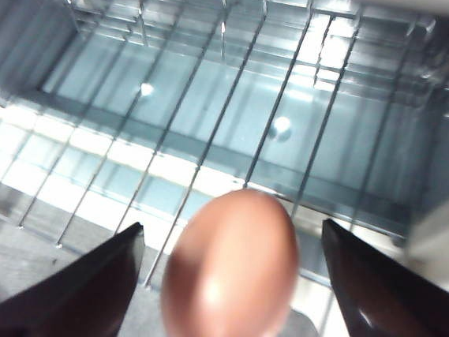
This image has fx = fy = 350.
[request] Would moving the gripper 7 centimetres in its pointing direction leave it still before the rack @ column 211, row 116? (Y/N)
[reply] Y
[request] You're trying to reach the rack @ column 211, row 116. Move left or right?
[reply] Left
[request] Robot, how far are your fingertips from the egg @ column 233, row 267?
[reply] 1.6 centimetres
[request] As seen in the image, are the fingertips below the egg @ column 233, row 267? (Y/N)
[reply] N
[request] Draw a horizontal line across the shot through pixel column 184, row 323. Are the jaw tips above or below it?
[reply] Above
